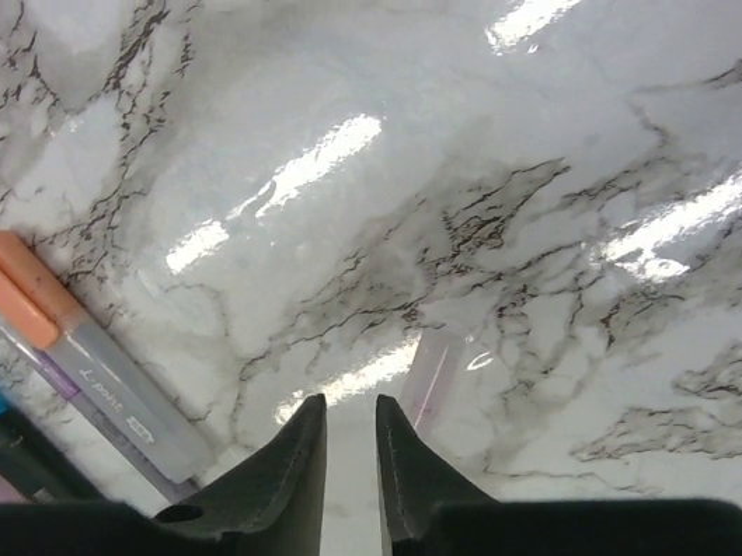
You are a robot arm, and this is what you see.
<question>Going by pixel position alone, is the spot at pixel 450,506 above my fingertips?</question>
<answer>No.</answer>
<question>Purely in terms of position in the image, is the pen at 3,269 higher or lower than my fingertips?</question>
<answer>The pen at 3,269 is higher in the image.</answer>
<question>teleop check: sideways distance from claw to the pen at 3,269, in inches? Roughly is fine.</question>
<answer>The lateral move that lines the hand up with the pen at 3,269 is 5 in to the left.</answer>
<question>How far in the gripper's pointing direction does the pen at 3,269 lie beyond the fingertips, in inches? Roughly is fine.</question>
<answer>Along the tool axis, the pen at 3,269 sits beyond the tool tip by 3 in.</answer>
